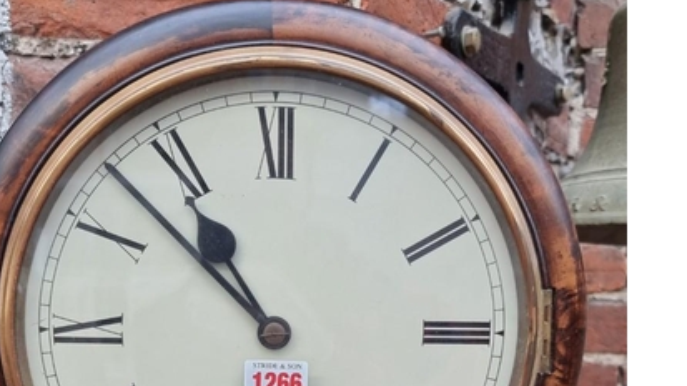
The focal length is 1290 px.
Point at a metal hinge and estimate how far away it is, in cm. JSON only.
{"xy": [546, 331], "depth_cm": 75.3}
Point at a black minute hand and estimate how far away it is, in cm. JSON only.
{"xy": [190, 247], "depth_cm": 76.1}
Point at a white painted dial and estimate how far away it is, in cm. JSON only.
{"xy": [238, 272], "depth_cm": 76.2}
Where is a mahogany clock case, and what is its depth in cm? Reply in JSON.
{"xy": [439, 108], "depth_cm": 75.4}
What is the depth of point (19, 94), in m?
0.896
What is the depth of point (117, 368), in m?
0.760
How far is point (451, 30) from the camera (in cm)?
90.8
